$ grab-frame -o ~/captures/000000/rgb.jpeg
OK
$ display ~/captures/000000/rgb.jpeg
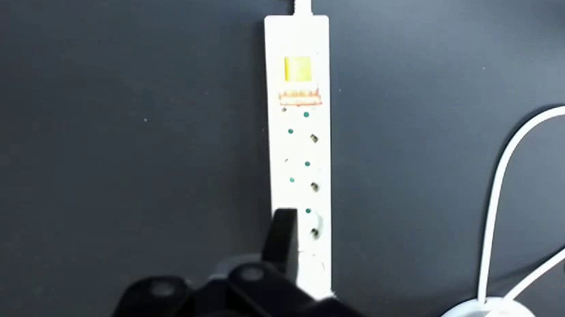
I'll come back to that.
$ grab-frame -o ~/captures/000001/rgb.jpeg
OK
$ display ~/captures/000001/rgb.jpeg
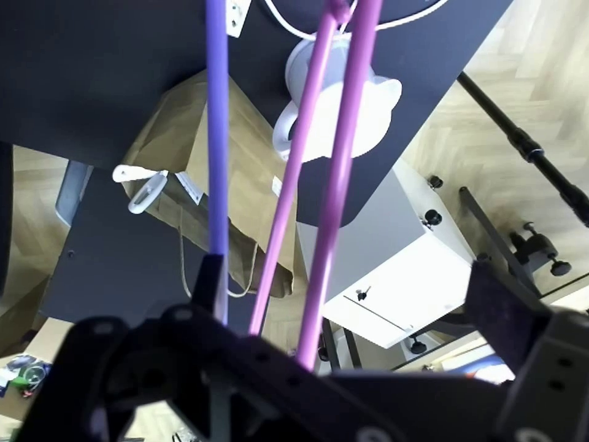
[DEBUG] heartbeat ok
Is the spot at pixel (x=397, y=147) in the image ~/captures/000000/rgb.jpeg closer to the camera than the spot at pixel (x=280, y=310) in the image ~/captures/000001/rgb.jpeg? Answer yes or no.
Yes.
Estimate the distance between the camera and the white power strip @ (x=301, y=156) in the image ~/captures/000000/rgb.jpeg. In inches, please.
16.8
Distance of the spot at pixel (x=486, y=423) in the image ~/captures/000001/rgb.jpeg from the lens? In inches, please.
3.4
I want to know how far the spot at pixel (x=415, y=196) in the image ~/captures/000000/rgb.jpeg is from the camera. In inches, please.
18.2
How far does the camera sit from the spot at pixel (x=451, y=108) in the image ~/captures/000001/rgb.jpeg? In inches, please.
68.8
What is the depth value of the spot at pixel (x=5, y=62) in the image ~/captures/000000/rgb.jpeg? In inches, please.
16.9
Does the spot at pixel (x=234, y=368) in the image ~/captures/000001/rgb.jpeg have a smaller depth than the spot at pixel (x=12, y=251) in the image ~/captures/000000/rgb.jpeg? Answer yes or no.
Yes.
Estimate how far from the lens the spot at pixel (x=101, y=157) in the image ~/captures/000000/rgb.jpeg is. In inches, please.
17.7
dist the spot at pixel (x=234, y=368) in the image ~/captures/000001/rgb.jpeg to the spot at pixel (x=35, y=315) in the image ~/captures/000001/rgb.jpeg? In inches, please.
82.6
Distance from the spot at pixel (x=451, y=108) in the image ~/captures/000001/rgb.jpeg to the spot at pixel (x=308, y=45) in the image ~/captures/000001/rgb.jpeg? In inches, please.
47.2
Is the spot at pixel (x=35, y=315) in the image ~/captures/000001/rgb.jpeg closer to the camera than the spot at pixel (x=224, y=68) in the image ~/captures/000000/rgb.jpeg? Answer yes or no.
No.
